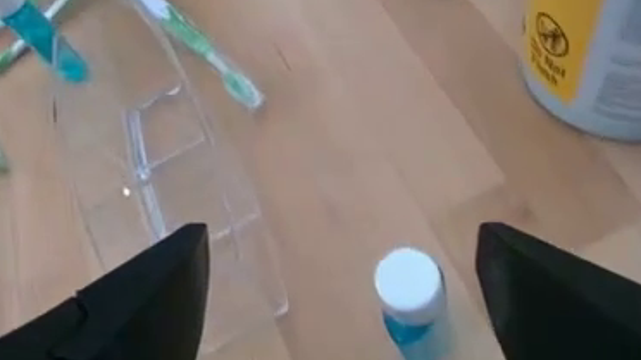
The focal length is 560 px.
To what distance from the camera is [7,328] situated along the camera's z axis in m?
0.323

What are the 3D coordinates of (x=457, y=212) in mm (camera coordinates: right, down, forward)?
(71, 17, 298)

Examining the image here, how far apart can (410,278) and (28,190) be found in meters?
0.285

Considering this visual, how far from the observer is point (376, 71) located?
1.143 ft

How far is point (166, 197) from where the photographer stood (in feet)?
1.116

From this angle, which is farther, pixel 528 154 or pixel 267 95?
pixel 267 95

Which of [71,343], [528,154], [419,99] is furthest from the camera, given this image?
[419,99]

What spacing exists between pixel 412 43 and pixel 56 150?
9.86 inches

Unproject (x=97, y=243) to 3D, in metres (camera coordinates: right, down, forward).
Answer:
(-0.136, 0.038, 0.336)

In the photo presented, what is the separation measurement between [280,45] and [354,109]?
76 mm

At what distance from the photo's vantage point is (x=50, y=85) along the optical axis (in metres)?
0.407

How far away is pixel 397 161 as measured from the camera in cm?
31.8

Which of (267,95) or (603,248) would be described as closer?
(603,248)

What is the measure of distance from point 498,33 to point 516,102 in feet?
0.168

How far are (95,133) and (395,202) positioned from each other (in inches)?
8.30

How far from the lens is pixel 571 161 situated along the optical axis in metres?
0.297

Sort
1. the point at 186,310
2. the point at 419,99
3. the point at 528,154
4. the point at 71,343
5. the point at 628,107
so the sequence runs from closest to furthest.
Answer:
1. the point at 71,343
2. the point at 186,310
3. the point at 628,107
4. the point at 528,154
5. the point at 419,99

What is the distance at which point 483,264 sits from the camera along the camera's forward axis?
0.356 ft

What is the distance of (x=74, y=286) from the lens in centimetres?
32.6

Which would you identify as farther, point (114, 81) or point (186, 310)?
point (114, 81)

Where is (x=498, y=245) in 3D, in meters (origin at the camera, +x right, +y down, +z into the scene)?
(0.031, 0.011, 0.100)

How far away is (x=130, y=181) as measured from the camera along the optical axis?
1.154 feet

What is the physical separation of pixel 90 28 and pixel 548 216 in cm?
35.4
